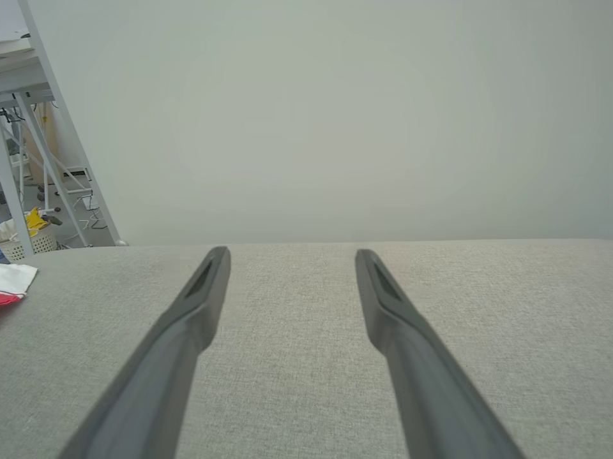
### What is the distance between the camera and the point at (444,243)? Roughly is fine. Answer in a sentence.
The point at (444,243) sits about 45 cm away.

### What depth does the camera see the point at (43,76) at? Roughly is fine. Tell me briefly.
Somewhere near 84 cm.

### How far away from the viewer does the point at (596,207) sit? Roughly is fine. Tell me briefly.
Looks like 59 cm.

